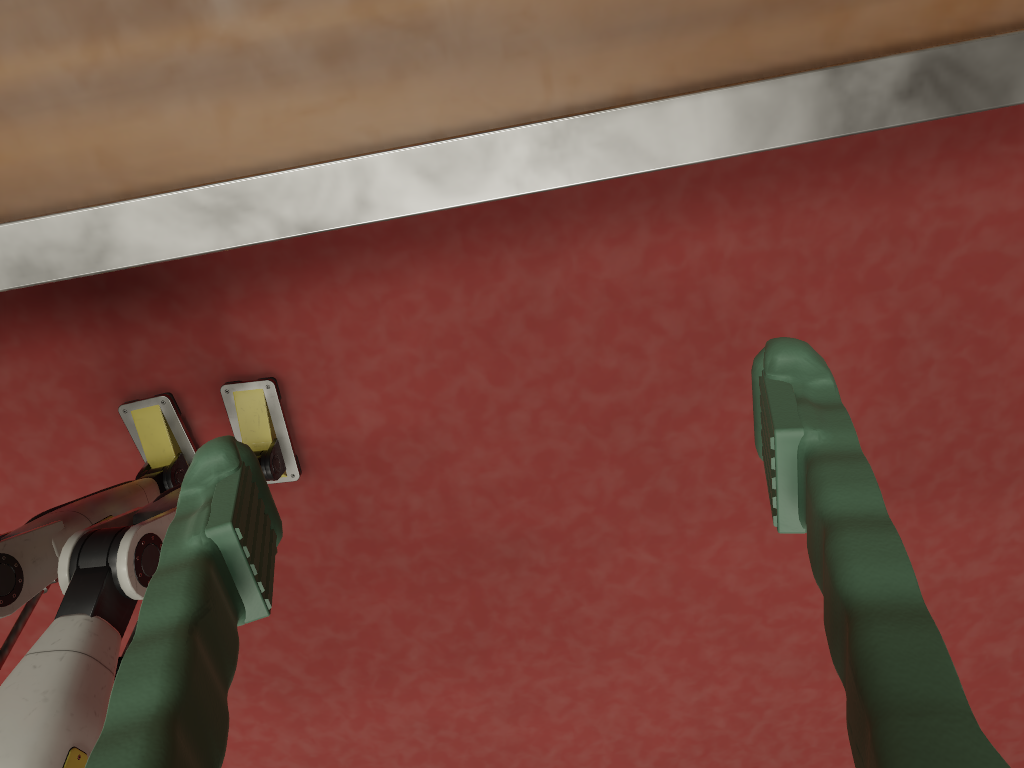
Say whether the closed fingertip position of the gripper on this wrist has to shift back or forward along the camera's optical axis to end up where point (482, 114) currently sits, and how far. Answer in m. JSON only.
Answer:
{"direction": "forward", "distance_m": 0.170}

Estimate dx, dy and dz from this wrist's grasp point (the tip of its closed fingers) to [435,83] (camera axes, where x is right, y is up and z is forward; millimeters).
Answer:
(-37, 166, 164)

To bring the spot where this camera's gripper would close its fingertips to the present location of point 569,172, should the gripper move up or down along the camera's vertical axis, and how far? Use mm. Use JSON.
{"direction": "up", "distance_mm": 124}

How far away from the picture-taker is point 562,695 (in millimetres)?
1644

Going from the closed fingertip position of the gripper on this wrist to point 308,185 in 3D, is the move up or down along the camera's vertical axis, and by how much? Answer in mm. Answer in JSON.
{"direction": "up", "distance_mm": 118}

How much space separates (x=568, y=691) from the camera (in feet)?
5.377

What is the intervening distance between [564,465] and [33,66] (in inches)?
45.62

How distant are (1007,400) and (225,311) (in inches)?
60.31

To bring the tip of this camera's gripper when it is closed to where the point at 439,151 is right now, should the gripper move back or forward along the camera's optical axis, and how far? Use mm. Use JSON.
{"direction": "forward", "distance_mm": 168}

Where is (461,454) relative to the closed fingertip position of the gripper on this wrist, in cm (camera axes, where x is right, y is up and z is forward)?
(-10.2, -12.9, 120.2)

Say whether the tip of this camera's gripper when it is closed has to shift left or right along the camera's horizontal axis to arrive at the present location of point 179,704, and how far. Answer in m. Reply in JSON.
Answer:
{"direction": "left", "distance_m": 0.049}

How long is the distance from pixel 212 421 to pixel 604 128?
1.206m

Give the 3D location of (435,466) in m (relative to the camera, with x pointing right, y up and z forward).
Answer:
(-0.157, -0.170, 1.389)

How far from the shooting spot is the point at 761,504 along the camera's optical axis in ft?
4.711

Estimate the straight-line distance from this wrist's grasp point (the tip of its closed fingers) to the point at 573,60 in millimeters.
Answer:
241

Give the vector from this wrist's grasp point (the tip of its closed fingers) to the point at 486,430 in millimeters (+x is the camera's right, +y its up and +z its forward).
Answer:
(-50, -78, 1182)

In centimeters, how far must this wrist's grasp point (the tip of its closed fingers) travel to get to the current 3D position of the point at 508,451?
120.8

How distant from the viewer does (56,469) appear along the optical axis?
4.525 feet

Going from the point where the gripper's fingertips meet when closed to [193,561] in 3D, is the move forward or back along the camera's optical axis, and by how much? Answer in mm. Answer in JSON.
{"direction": "back", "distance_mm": 44}

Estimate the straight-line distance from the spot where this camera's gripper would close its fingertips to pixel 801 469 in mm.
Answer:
73
